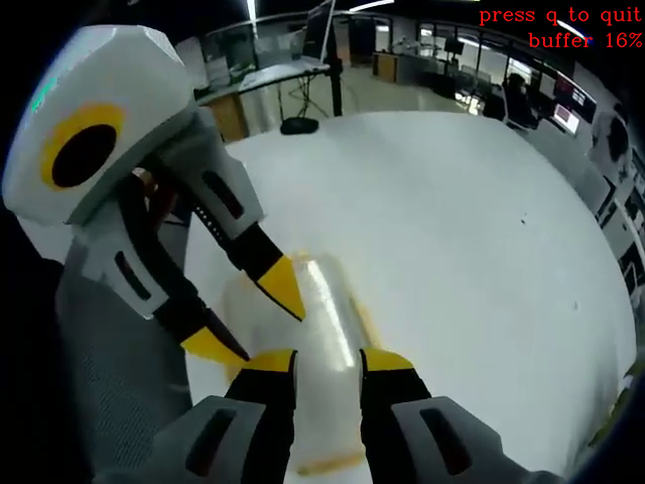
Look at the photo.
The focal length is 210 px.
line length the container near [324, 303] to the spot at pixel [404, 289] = 9.5 cm
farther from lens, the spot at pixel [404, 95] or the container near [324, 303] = The spot at pixel [404, 95]
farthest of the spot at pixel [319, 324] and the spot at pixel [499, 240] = The spot at pixel [499, 240]
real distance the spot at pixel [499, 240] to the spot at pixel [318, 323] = 30.4 cm
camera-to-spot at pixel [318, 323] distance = 22.2 cm
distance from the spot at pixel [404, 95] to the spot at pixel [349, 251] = 392.7 cm
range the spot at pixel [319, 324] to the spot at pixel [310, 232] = 12.7 cm
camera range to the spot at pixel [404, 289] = 23.5 cm
